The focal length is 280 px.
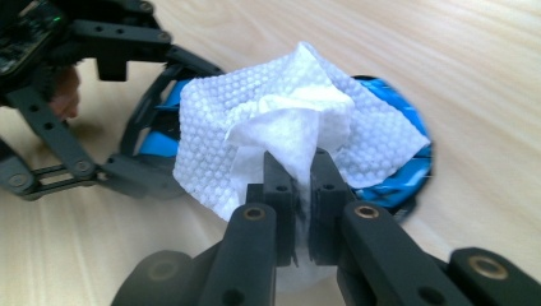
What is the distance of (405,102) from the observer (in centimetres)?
11.8

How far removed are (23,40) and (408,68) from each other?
0.639ft

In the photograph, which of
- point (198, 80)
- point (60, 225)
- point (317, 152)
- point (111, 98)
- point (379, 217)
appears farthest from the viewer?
point (111, 98)

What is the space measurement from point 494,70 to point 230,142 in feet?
0.482

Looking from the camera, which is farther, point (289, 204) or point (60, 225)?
point (60, 225)

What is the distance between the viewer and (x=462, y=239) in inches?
4.35

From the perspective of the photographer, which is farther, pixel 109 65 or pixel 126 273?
pixel 109 65

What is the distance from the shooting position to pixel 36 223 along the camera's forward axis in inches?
6.85

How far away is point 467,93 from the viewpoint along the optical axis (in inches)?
5.65

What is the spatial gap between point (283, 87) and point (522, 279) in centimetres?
9.0

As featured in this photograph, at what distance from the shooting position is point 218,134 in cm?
10.5

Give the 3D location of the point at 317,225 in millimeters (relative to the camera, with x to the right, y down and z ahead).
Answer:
(13, 20, 77)

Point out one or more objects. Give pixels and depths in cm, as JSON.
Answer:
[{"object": "white wipe", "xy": [287, 134], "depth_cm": 9.0}]

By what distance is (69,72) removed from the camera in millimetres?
156

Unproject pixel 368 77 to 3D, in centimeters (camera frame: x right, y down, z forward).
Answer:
(4.2, -3.3, 11.9)

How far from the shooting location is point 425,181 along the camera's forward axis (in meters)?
0.116

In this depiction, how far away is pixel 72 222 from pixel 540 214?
0.234m

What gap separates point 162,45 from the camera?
0.162 meters
